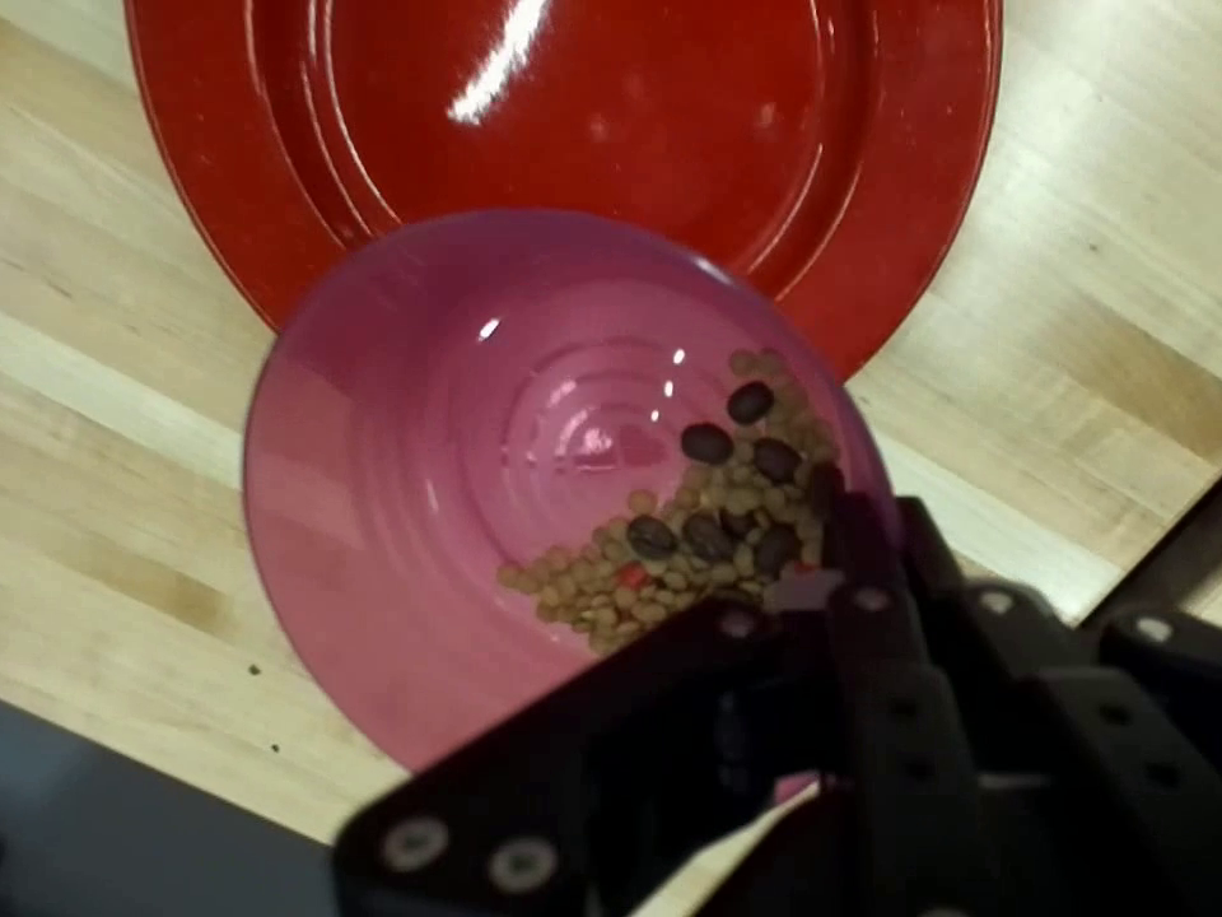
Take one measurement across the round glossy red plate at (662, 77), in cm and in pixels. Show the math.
Physical size ≈ 25.7 cm
Edge pixels: (176, 188), (973, 188)
Size in pixels = 973 - 176 = 797 px
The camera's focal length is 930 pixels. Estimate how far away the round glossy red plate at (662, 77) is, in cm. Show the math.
Depth = focal length * physical size / size in pixels = 930 * 25.7 / 797 = 30.0 cm
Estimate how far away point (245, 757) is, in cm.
45.8
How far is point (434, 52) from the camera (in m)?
0.30
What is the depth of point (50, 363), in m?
0.37
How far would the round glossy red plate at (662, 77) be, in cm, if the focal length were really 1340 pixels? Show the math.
Depth = focal length * physical size / size in pixels = 1340 * 25.7 / 797 = 43.2 cm
